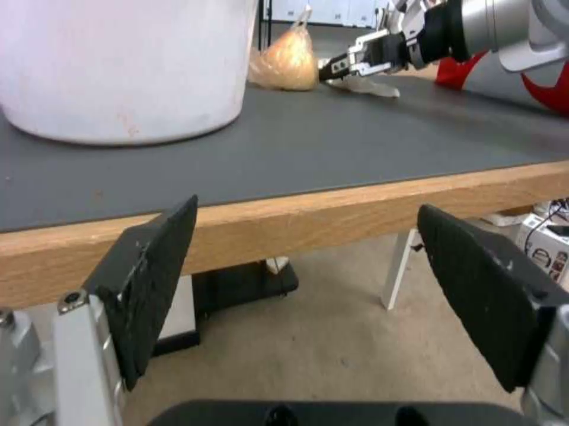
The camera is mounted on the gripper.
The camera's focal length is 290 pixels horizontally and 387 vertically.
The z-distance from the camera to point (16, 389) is 6.9 cm.
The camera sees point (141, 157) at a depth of 19.5 cm.
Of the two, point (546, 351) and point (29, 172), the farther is point (29, 172).
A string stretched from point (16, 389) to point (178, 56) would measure 16.1 cm.
